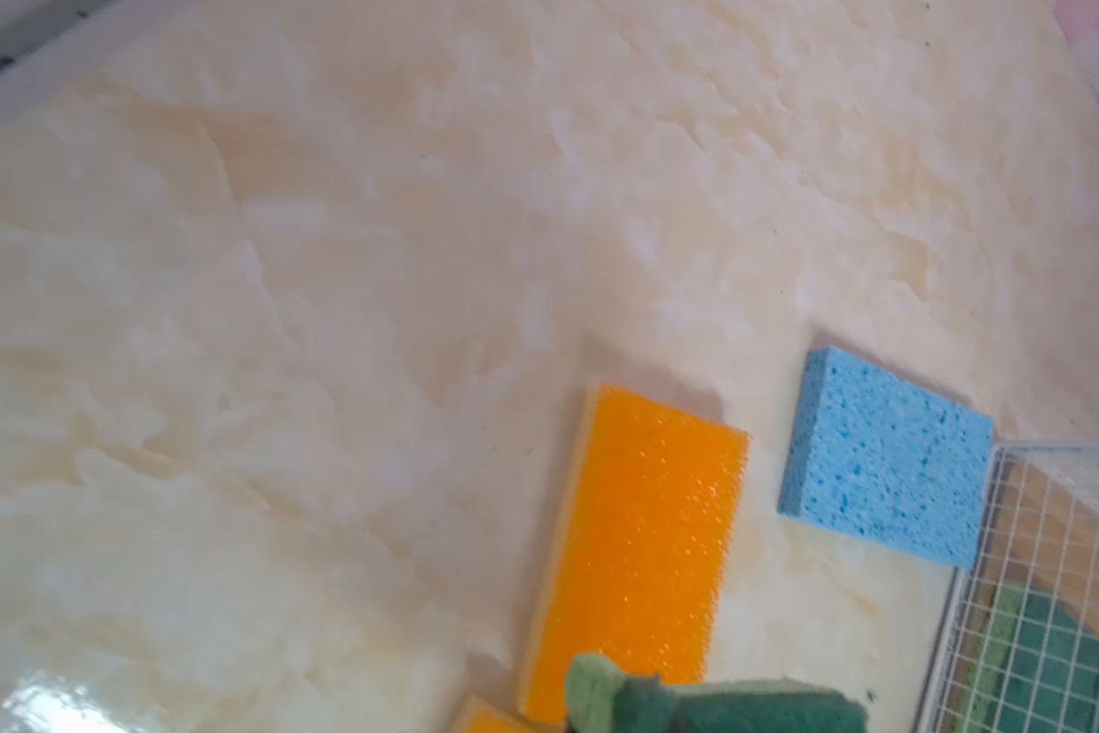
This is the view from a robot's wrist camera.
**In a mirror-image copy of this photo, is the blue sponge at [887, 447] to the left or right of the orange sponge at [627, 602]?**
left

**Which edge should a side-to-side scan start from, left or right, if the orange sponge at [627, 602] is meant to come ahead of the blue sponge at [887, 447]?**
left

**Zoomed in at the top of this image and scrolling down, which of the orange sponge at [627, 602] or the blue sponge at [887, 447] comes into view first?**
the blue sponge

